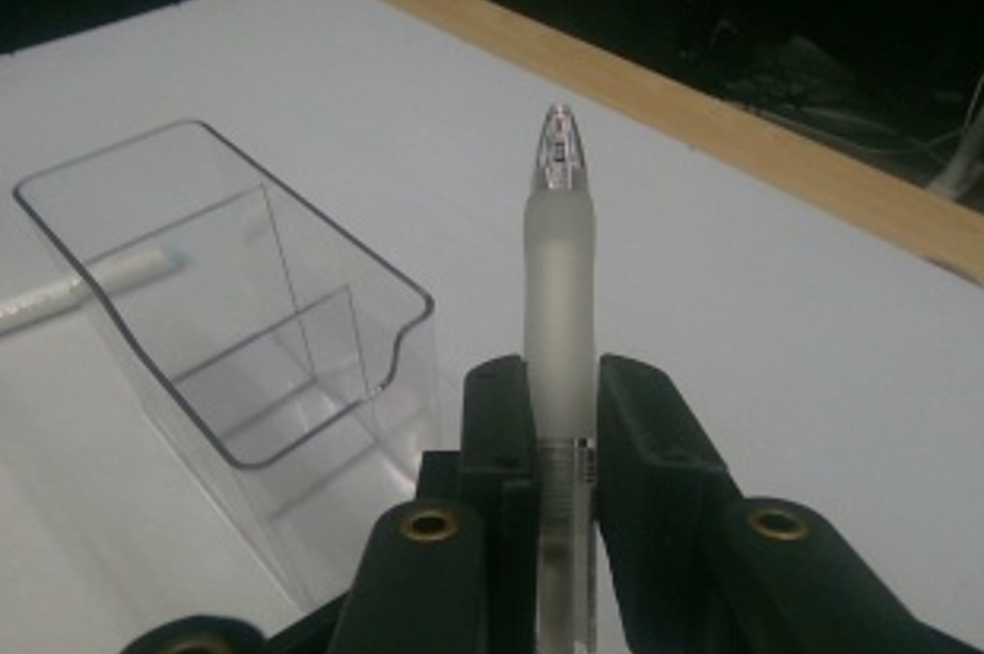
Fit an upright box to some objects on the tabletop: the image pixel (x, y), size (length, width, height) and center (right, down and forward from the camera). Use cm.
clear plastic container: [277, 353], [13.1, 6.7, 9.9], [-7.8, 1.4, 22.4] cm

